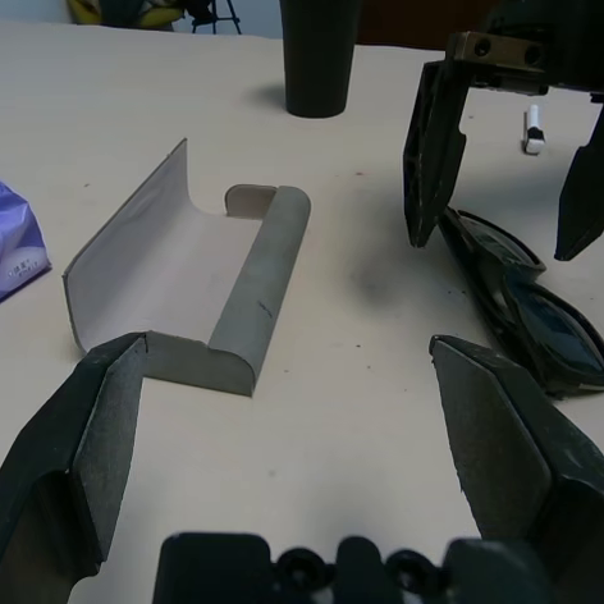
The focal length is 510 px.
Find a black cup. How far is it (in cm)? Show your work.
Location: (319, 18)
Edges: (284, 53), (352, 53)
Size in pixels = 352 - 284 = 68 px
Actual size ~ 6.2 cm
Depth = focal length * actual size / size in pixels = 510 * 6.2 / 68 = 46.5 cm
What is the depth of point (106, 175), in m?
0.403
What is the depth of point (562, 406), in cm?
20.5
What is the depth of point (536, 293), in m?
0.238
